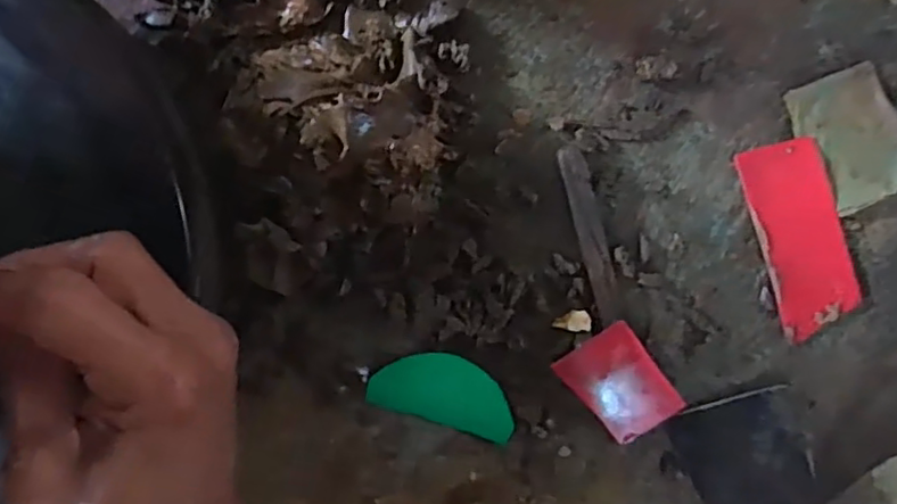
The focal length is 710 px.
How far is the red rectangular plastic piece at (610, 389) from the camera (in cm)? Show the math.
Edges: (586, 341), (651, 429)
Actual span ≈ 6.2 cm
Span in pixels = sqrt((651 - 586)^2 + (429 - 341)^2) = 109 px
Distance from the camera = focal length * actual span / span in pixels = 710 * 6.2 / 109 = 40.4 cm
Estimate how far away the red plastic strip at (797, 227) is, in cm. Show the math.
Edges: (762, 145), (816, 332)
Actual span ≈ 11.2 cm
Span in pixels = sqrt((816 - 762)^2 + (332 - 145)^2) = 195 px
Distance from the camera = focal length * actual span / span in pixels = 710 * 11.2 / 195 = 40.8 cm
